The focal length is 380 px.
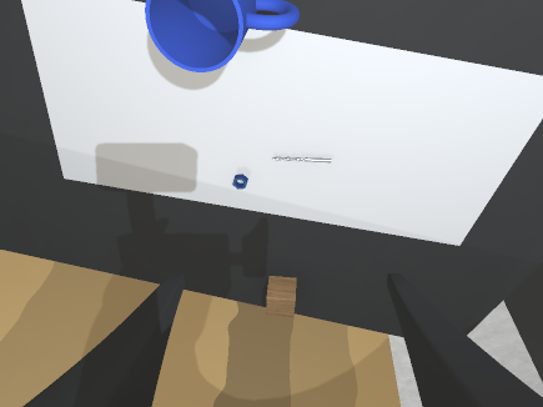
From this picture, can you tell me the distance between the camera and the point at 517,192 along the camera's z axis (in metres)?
0.438

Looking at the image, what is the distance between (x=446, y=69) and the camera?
36.0 centimetres

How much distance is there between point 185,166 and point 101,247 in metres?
0.209

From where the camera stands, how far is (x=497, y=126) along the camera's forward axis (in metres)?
0.391

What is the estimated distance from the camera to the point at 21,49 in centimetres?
38.4

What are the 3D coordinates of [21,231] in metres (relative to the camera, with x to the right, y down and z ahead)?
(-0.361, 0.041, 0.551)

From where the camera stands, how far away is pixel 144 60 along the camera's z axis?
38.0cm

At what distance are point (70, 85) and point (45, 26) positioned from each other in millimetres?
58

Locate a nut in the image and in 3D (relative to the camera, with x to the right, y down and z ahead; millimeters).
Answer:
(242, 179), at (-34, -29, 449)

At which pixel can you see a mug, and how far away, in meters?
[209,19], 0.347 meters

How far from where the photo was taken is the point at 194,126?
16.58 inches

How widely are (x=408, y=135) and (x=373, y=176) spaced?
6.1 centimetres

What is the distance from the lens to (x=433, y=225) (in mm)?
478

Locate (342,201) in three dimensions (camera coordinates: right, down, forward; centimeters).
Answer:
(8.7, -0.2, 46.7)

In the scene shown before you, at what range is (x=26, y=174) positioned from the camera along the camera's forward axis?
48.4 centimetres

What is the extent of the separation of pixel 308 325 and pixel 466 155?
0.582 meters

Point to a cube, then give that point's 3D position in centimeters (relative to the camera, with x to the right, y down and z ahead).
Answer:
[281,296], at (1.4, 13.1, 53.4)
